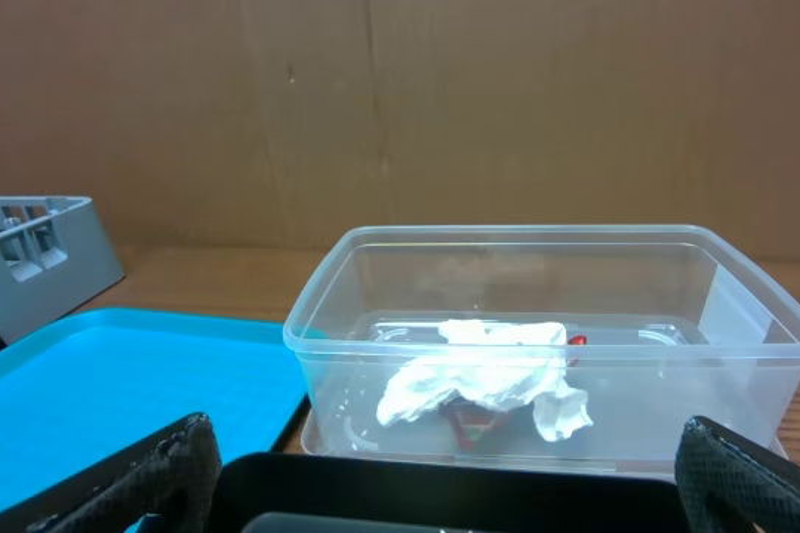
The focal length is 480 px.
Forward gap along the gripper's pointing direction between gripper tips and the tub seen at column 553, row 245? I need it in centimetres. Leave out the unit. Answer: 32.6
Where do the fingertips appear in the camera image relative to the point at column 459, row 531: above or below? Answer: above
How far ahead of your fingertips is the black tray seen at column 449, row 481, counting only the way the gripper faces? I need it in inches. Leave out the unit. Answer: 4.9
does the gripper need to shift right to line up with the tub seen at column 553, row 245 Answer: yes
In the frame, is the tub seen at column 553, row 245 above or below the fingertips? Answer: above
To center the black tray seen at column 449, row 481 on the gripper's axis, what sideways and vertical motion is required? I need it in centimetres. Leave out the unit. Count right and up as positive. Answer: [0.2, -15.3]
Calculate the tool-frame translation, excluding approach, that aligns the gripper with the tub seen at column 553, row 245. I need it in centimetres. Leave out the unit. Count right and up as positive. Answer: [9.4, -9.1]
